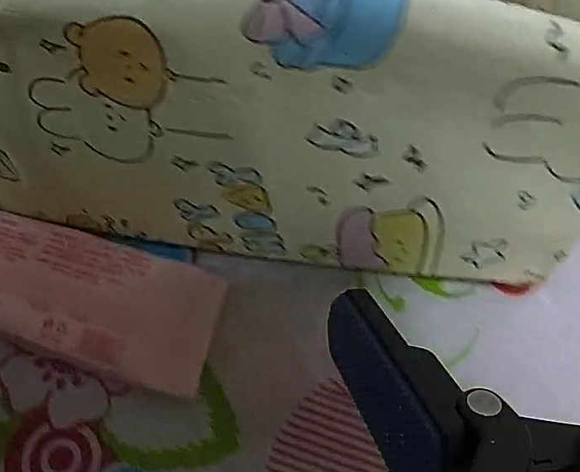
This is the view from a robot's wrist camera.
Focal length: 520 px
**Question:** How far from the camera would you say the surface at <515, 33> is? Reply in plain English.
**Answer:** I'd say 86 millimeters.

**Question:** How far from the camera would you say the surface at <182, 135> is? Reply in plain English.
**Answer:** I'd say 110 millimeters.

**Question:** How far from the camera would you say the surface at <251, 293> is? Reply in plain English.
**Answer:** I'd say 157 millimeters.

